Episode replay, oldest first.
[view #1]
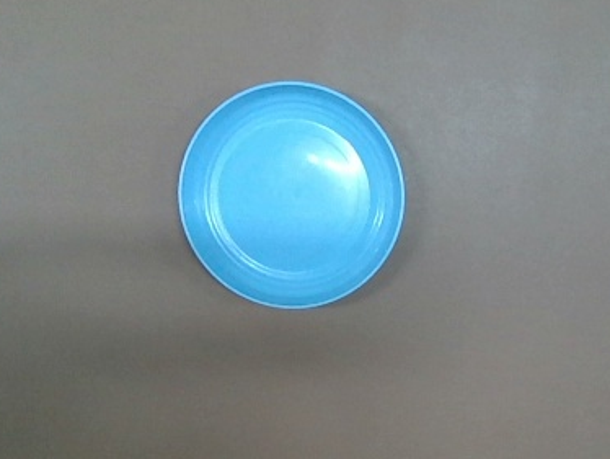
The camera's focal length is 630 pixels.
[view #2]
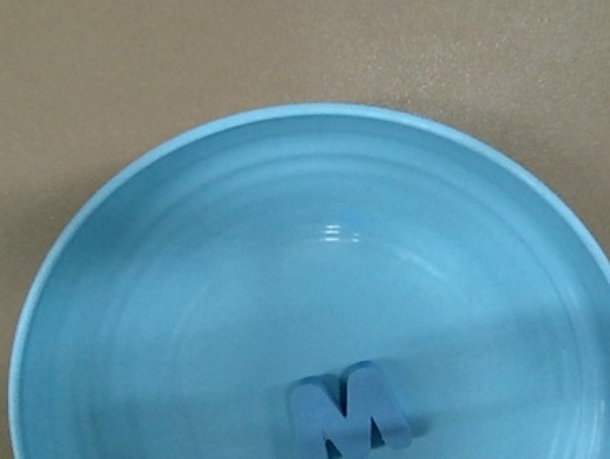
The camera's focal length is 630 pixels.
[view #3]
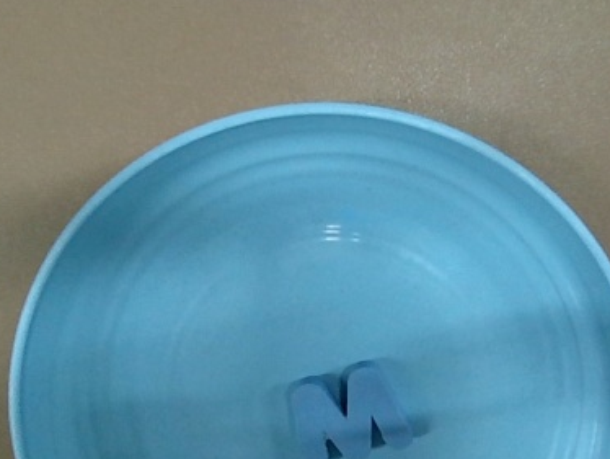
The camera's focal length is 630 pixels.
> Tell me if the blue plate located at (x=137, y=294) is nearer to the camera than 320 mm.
Yep.
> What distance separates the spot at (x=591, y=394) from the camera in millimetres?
191
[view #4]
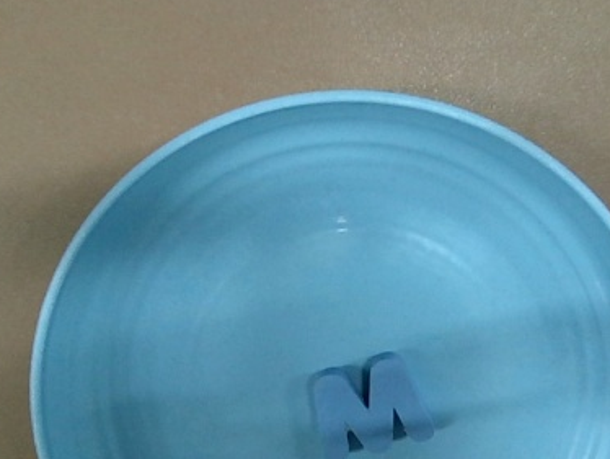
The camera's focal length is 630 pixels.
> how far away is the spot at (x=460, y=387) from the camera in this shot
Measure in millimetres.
203
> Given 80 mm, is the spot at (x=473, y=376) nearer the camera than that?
Nope.
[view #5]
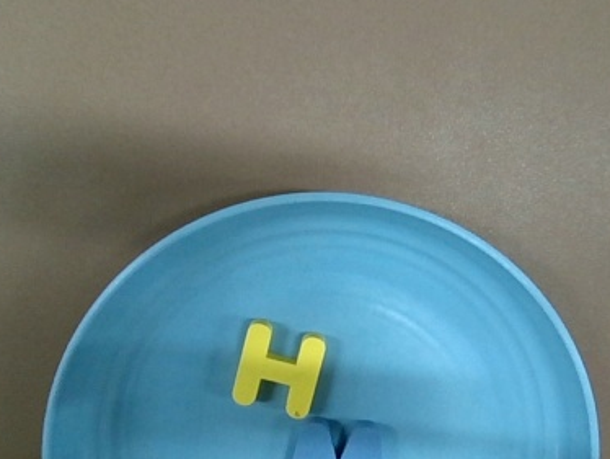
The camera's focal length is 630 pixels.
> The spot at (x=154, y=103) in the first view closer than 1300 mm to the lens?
Yep.
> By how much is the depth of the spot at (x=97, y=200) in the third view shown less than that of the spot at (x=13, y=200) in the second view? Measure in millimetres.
32
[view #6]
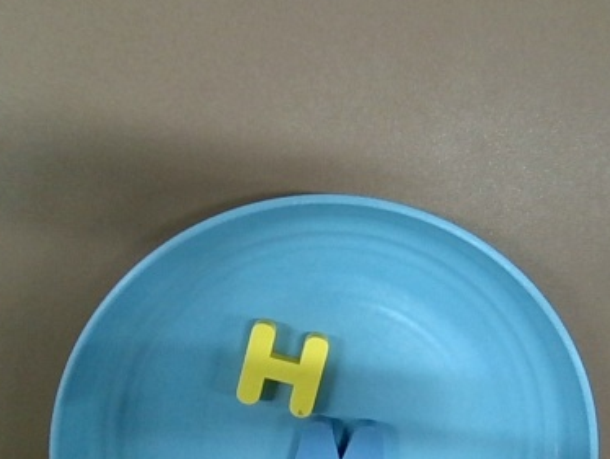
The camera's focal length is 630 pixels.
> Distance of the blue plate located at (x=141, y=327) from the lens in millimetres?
232
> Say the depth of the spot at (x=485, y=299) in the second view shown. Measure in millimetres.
199
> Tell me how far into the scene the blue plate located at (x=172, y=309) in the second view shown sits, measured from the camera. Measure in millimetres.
210
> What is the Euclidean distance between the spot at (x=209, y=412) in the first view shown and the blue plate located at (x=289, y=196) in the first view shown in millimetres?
220
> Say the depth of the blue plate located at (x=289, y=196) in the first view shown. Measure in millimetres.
578
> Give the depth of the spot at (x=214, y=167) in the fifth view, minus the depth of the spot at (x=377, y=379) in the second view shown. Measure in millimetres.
37
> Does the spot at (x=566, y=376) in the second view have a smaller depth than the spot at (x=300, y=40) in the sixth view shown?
Yep.
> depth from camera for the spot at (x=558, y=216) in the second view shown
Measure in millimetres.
174
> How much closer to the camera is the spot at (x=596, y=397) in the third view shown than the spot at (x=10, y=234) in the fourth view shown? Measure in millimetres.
29
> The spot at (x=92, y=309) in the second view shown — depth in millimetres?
205
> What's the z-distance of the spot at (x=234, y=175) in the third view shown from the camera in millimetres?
196
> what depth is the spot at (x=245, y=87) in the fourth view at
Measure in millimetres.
204
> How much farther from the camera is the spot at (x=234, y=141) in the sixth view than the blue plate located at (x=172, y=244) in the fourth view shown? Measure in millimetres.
37
